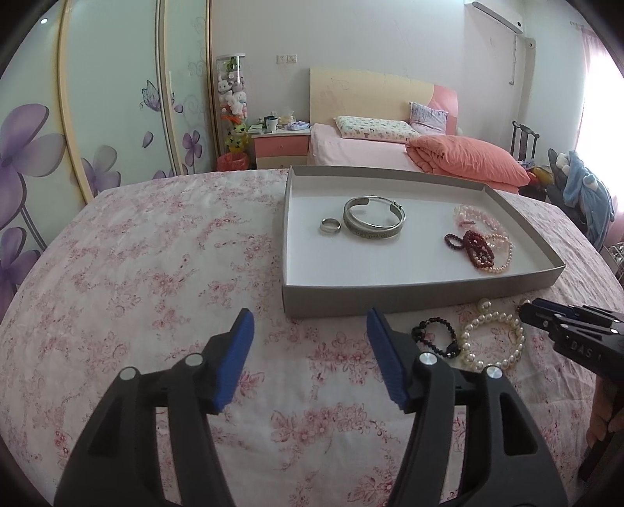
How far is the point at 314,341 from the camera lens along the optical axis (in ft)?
0.509

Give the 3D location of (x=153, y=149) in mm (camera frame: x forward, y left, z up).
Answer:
(1034, 886, 591)

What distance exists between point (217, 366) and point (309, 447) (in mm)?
81

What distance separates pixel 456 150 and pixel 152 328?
1.374 m

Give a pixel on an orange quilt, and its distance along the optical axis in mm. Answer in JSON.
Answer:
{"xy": [464, 160], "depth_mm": 985}

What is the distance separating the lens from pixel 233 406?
11.7 cm

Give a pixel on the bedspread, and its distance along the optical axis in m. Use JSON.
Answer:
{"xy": [155, 273], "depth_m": 0.197}

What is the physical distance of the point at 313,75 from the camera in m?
1.642

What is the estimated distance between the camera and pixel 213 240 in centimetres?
23.5

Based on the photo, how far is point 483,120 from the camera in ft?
6.187

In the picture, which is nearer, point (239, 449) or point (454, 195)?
point (239, 449)

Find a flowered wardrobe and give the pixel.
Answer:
(98, 116)

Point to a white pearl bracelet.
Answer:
(493, 339)

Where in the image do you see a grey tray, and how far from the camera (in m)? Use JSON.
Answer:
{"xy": [409, 298], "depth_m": 0.158}

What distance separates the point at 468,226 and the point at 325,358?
0.240 m

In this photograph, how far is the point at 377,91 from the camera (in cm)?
173.8

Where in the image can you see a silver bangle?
[374, 216]

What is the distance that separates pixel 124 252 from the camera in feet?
0.711

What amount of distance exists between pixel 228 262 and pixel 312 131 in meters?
1.837

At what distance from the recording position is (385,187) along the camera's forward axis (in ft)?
1.044

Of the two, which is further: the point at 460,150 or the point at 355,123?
the point at 355,123

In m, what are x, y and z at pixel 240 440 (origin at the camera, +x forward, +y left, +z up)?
(0.101, 0.040, -0.105)

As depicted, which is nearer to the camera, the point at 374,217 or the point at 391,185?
the point at 374,217
